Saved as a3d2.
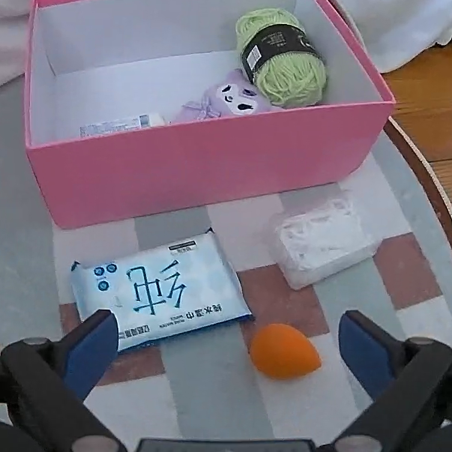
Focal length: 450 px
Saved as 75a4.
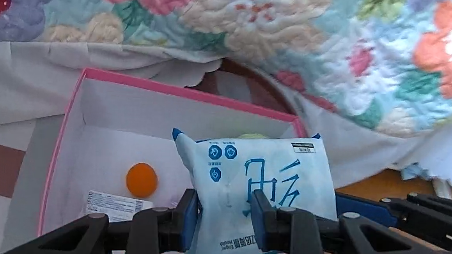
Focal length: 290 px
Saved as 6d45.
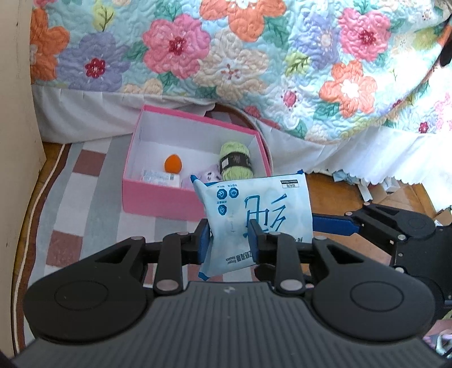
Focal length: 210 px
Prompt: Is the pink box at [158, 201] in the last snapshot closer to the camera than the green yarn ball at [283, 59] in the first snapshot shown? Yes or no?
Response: Yes

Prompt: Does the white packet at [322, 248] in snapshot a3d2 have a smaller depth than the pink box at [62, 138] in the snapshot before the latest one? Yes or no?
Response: No

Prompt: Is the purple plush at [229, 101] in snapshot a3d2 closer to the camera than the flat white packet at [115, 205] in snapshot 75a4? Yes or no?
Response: No

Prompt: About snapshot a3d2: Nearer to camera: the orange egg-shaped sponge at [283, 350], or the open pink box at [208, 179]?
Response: orange egg-shaped sponge

